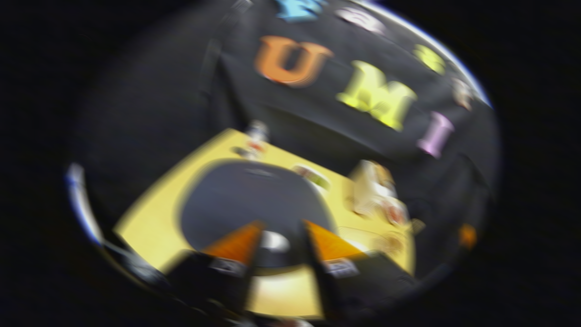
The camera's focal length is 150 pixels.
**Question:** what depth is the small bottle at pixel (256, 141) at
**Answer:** 44.4 cm

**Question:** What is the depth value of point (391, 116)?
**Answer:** 54.7 cm

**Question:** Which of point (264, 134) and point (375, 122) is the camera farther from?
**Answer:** point (375, 122)

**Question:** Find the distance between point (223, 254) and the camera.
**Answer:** 7.9 cm

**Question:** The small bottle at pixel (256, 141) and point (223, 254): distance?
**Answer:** 40.3 cm

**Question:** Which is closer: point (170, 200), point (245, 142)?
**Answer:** point (170, 200)

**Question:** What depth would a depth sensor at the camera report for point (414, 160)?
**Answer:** 59.9 cm

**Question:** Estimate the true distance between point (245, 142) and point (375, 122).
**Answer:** 61.9 cm

